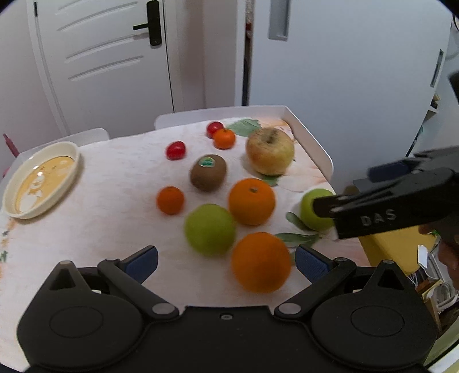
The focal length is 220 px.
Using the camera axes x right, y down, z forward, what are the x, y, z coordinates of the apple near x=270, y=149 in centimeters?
(5.9, -6.6, 28.6)

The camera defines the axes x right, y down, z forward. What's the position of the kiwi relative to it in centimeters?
(-2.5, -3.3, 28.2)

